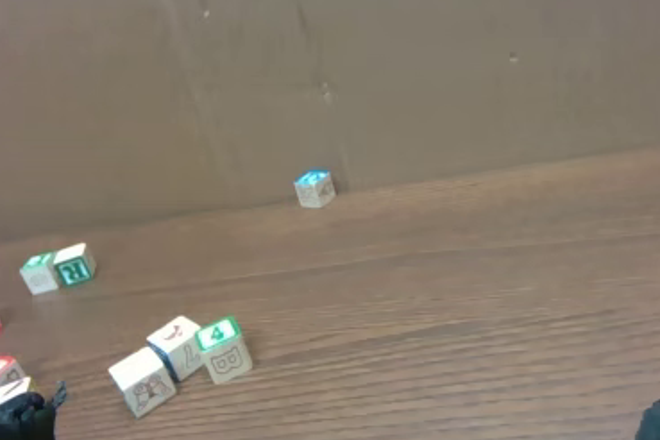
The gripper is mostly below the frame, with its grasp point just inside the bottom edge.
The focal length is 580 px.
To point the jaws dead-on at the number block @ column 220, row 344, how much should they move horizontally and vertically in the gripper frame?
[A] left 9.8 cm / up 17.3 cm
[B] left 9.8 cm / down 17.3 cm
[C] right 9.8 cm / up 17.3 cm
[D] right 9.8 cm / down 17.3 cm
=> B
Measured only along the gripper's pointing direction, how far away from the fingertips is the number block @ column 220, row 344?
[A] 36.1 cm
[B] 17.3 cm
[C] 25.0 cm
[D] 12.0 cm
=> C
